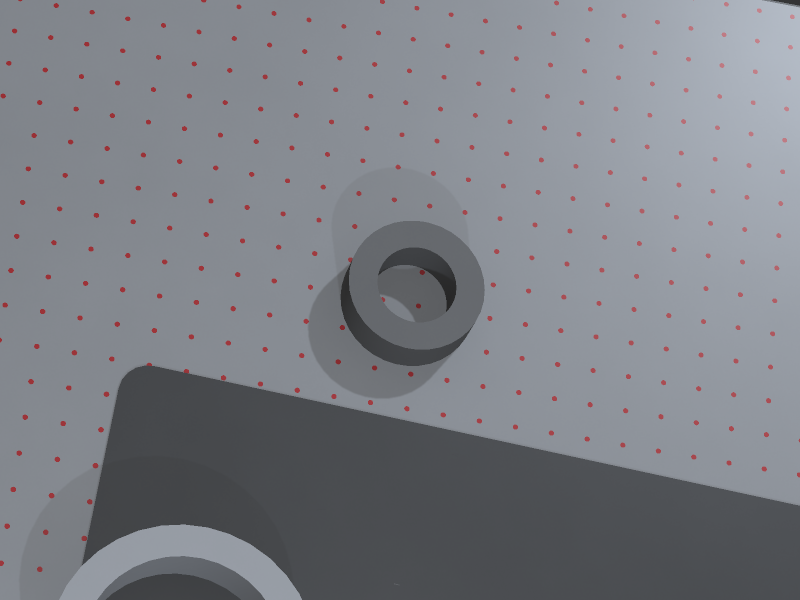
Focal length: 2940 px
The photo places pixel x=512, y=526 at a depth of 45.5 inches.
The photo places pixel x=386, y=324 at a depth of 45.5 inches.
The photo places pixel x=574, y=255 at a depth of 47.4 inches.
The photo places pixel x=562, y=516 at a depth of 45.7 inches.
The photo places pixel x=733, y=47 at a depth of 49.4 inches.
The photo places pixel x=590, y=427 at a depth of 46.4 inches.
Measured from the camera, pixel x=451, y=42 is 48.4 inches away.
